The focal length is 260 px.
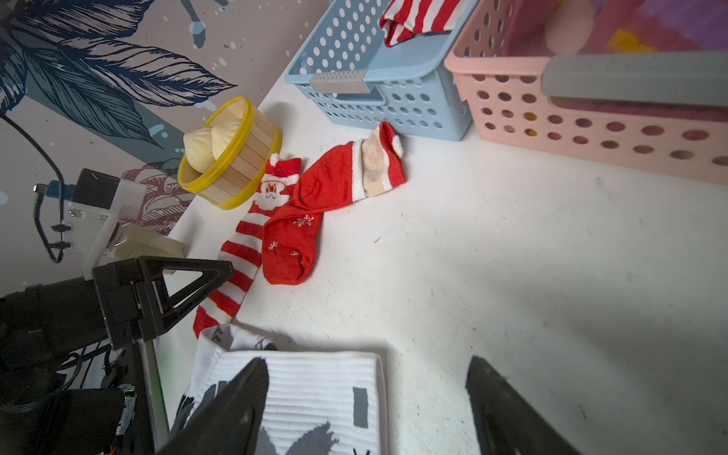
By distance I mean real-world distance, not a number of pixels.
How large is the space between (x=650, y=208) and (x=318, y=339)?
0.816ft

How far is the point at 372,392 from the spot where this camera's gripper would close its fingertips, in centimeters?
9.4

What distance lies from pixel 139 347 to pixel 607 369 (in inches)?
21.01

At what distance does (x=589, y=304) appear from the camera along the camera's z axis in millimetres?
148

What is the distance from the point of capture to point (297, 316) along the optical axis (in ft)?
0.830

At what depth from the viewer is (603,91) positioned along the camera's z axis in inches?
4.60

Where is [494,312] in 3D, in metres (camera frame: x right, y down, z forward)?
(0.086, 0.054, 0.170)

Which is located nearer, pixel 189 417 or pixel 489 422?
pixel 489 422

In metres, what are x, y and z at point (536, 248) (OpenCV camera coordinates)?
(0.116, 0.015, 0.172)

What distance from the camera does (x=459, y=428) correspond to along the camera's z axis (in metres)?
0.155

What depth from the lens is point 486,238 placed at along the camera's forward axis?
0.192m

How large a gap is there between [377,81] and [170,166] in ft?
1.712

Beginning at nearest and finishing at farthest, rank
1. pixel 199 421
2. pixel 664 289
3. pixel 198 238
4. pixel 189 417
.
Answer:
1. pixel 199 421
2. pixel 664 289
3. pixel 189 417
4. pixel 198 238

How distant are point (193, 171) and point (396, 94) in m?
0.380

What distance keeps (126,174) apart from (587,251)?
2.239 feet

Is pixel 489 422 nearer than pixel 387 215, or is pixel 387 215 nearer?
pixel 489 422

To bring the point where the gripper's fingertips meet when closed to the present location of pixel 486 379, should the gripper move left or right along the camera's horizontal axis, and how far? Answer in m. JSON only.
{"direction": "right", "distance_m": 0.037}

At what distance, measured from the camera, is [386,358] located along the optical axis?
193 mm

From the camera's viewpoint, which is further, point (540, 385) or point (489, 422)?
point (540, 385)

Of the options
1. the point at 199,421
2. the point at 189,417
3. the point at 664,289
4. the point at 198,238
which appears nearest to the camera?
the point at 199,421

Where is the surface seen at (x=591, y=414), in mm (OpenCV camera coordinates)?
(116, 91, 130)

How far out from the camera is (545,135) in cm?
17.4

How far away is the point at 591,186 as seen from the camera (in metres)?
0.170

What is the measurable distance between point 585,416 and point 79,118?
70.3 cm

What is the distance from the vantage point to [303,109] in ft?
1.386

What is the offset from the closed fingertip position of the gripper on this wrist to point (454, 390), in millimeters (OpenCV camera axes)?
(56, 49, 69)

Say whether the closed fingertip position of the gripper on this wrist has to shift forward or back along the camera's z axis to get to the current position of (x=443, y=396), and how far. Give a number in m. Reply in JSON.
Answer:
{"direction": "forward", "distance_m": 0.071}
